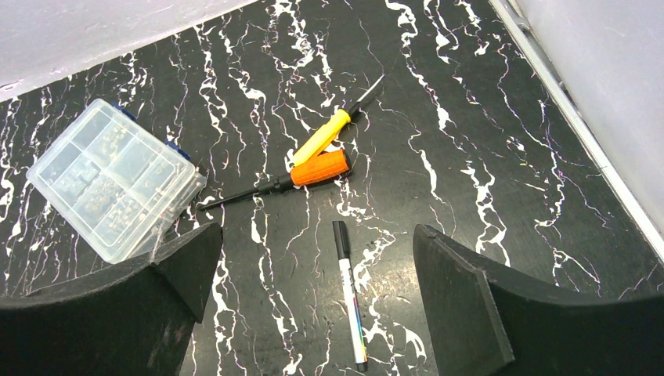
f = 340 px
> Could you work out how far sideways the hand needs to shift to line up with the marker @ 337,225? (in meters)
Right 0.015 meters
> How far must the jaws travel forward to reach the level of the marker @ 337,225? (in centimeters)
Approx. 11.3 centimeters
